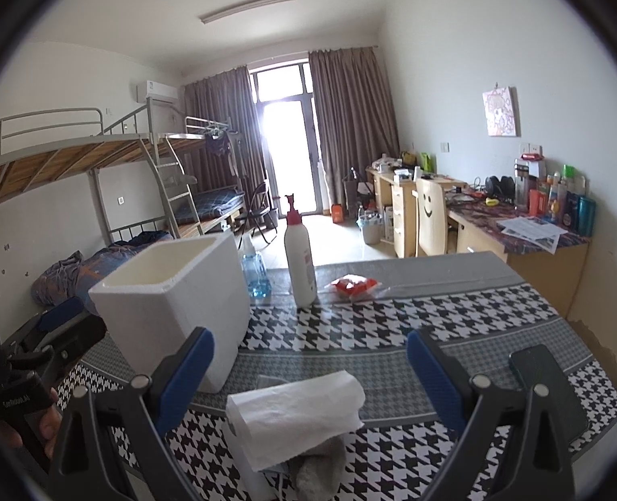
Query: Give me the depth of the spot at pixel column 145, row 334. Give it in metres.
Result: 0.234 m
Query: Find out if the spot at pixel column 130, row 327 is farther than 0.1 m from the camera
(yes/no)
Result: Yes
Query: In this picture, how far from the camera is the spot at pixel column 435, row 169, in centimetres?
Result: 219.8 cm
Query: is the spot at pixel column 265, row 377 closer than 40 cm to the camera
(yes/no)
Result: Yes
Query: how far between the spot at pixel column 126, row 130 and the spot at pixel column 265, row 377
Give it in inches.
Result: 131.7 in
